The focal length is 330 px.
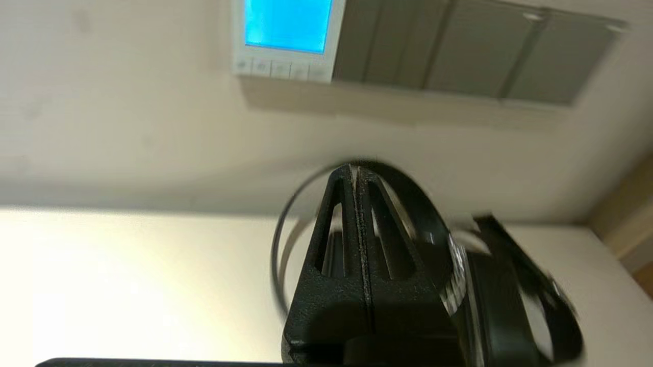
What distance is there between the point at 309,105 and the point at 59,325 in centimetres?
28.9

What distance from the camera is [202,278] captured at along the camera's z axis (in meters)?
0.323

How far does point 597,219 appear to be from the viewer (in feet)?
1.507

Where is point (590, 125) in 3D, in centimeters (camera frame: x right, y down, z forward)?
(29.8, -7.1, 37.0)

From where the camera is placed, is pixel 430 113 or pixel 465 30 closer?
pixel 465 30

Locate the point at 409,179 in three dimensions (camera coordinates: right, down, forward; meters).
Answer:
(0.093, -0.010, 0.377)

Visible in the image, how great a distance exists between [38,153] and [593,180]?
2.153 ft

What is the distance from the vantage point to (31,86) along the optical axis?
0.291m

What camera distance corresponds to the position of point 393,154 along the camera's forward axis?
1.237 feet

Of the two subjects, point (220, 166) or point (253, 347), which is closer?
point (253, 347)

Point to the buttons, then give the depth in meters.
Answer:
[280,68], 0.280 meters

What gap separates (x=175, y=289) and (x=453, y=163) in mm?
331

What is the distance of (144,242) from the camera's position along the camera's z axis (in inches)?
13.43

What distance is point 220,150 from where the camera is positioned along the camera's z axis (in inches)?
13.91

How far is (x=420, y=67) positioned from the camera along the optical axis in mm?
293

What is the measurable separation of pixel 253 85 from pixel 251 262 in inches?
6.97

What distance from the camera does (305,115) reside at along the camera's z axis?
1.095ft
